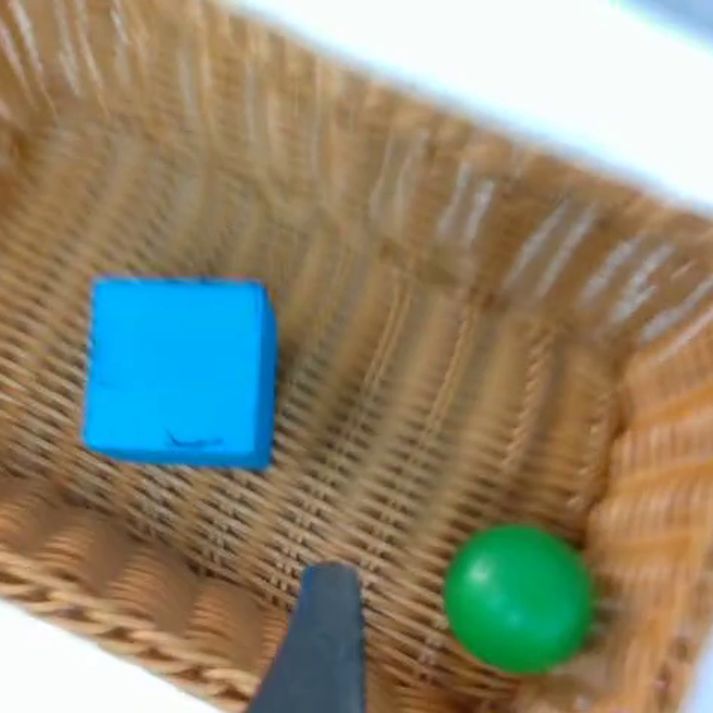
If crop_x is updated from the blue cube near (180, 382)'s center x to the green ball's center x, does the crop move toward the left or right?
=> right
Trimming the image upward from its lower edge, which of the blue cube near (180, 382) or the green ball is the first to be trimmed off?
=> the green ball
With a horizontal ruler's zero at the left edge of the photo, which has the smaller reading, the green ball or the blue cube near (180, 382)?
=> the blue cube
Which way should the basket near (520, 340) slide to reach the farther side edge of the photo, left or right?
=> left
